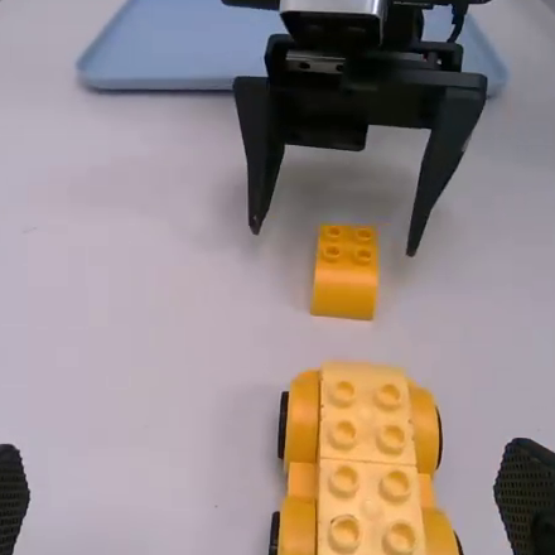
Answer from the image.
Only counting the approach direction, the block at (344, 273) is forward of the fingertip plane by 15.4 cm.
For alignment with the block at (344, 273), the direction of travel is right.
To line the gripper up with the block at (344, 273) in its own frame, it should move 4.1 cm right and 2.7 cm down.
